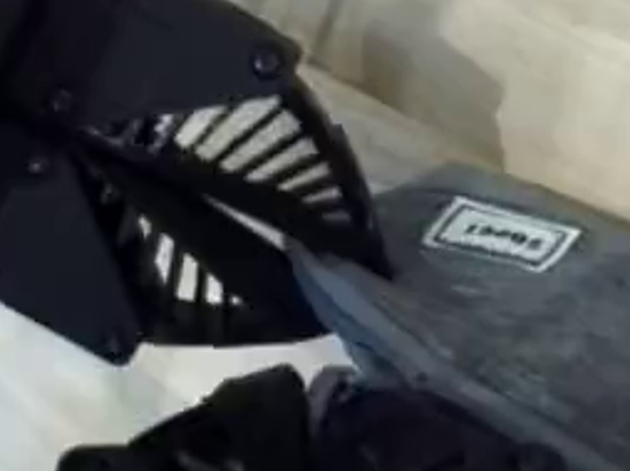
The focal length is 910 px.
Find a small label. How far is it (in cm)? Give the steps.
Location: (504, 236)
Edges: (434, 218), (566, 250)
Apparent size = sqrt((566 - 434)^2 + (250 - 218)^2) = 136 px
Actual size ≈ 3.6 cm
Distance from the camera = focal length * actual size / apparent size = 910 * 3.6 / 136 = 24.1 cm
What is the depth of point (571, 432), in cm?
19.5
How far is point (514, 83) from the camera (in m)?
0.28
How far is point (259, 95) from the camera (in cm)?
19.7
